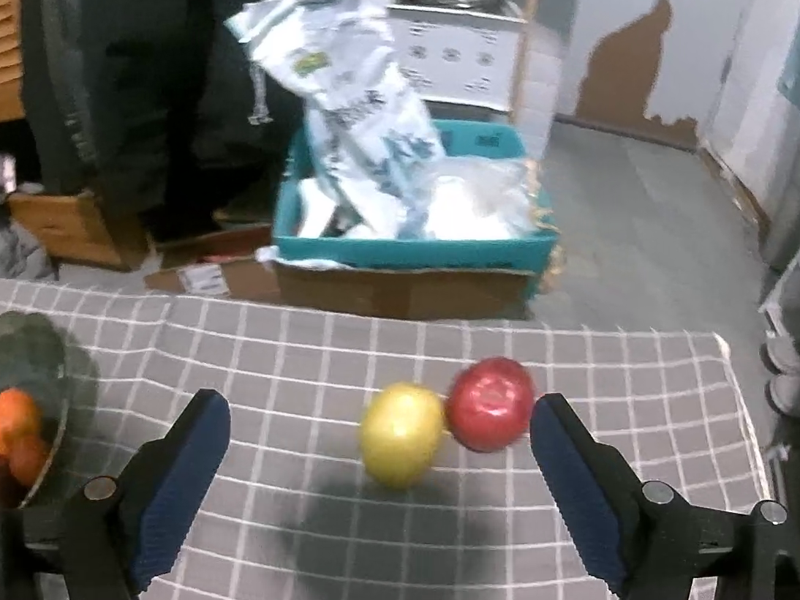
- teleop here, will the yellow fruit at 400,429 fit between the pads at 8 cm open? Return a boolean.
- true
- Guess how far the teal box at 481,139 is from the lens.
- around 70.0 cm
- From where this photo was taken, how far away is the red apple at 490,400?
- around 31.5 cm
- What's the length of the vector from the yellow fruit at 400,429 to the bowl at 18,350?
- around 41.3 cm
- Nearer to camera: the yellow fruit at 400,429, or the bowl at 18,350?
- the yellow fruit
